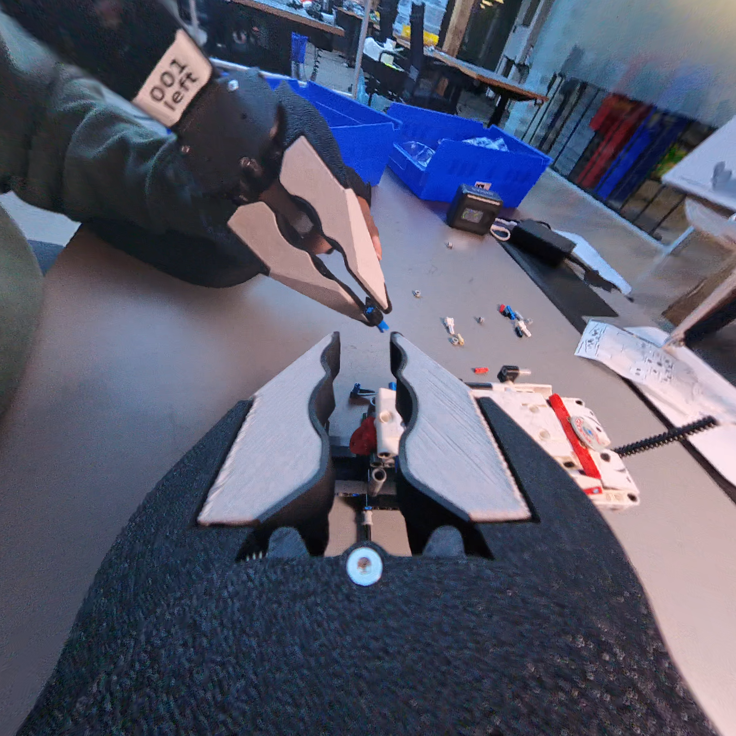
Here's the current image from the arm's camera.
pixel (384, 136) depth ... 50.1 centimeters.
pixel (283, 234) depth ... 17.0 centimeters.
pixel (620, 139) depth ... 371.9 centimeters.
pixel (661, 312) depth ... 211.8 centimeters.
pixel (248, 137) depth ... 16.7 centimeters.
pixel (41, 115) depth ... 25.3 centimeters.
